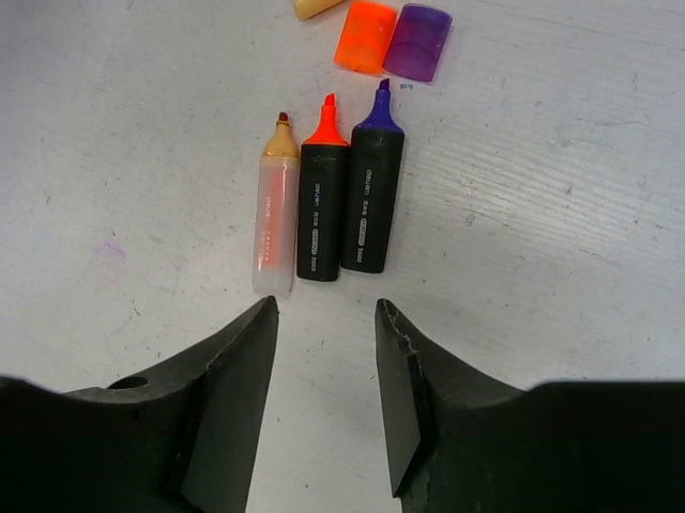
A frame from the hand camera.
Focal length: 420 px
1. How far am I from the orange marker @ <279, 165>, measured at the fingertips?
11.0 centimeters
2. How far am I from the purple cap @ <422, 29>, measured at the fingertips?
14.6 centimeters
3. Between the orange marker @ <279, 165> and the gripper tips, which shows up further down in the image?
the gripper tips
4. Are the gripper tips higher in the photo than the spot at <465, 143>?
no
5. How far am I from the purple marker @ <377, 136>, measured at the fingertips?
10.2 centimeters
